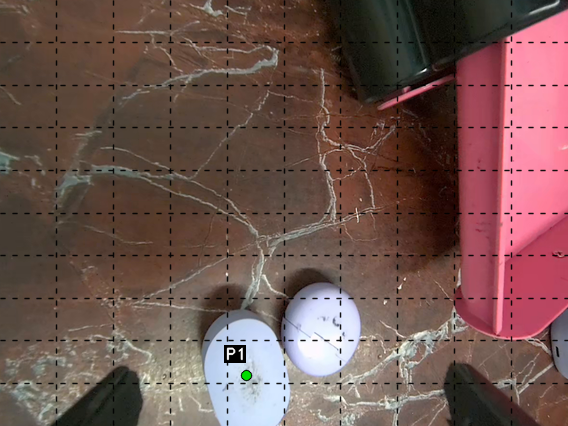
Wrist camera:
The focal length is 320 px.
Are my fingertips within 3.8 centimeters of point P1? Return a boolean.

False

